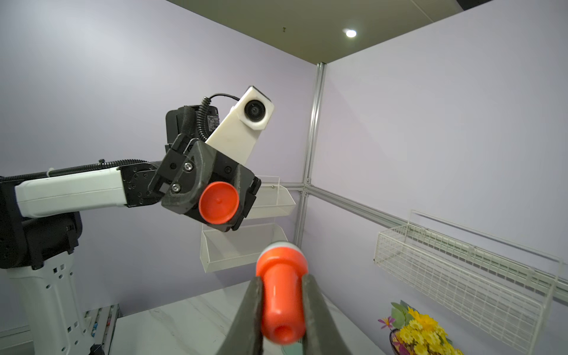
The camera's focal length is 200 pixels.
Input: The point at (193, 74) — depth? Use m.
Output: 0.669 metres.
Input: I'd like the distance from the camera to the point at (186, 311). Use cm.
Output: 68.1 centimetres.
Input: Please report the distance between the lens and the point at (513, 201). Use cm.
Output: 42.1 centimetres.
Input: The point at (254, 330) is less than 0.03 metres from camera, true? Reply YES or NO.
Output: NO.
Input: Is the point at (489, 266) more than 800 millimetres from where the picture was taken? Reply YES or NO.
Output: NO.
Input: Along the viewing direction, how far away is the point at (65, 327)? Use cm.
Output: 34.7 centimetres.
